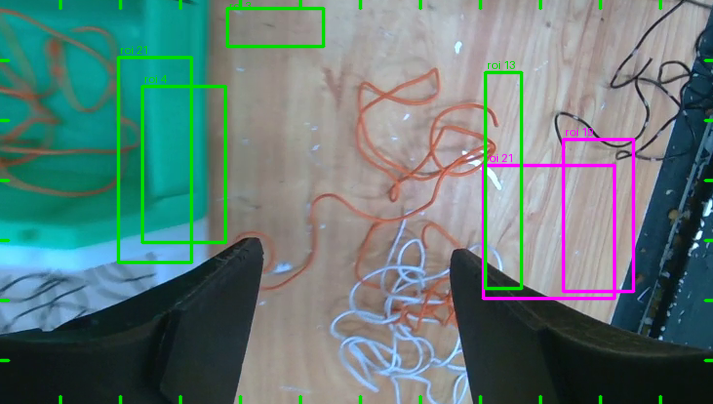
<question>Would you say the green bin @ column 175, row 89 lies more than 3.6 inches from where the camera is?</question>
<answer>Yes</answer>
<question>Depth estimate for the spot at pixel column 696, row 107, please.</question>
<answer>9.8 inches</answer>
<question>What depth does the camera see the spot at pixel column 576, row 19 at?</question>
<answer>9.0 inches</answer>
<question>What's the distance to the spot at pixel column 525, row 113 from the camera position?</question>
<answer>9.6 inches</answer>
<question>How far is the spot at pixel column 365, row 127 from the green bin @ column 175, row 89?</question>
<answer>4.0 inches</answer>
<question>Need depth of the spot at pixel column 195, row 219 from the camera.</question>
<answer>8.5 inches</answer>
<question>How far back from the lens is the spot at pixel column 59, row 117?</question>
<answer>9.0 inches</answer>
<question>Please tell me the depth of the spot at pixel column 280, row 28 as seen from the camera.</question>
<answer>8.8 inches</answer>
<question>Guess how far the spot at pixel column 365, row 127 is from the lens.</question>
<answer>9.5 inches</answer>
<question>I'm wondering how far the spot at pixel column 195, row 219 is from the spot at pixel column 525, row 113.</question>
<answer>7.6 inches</answer>
